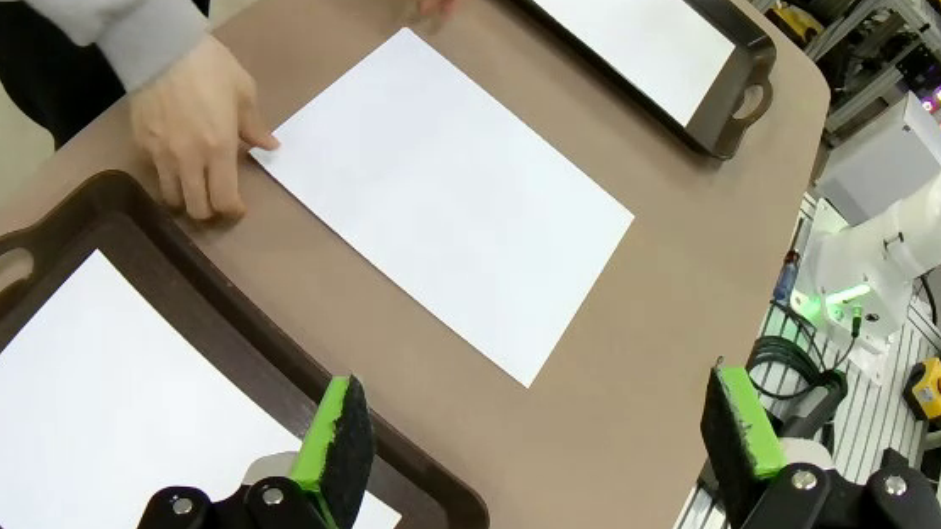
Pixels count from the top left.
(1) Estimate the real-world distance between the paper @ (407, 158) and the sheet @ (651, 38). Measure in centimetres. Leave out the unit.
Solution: 37.0
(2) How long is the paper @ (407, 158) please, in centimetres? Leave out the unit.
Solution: 29.6
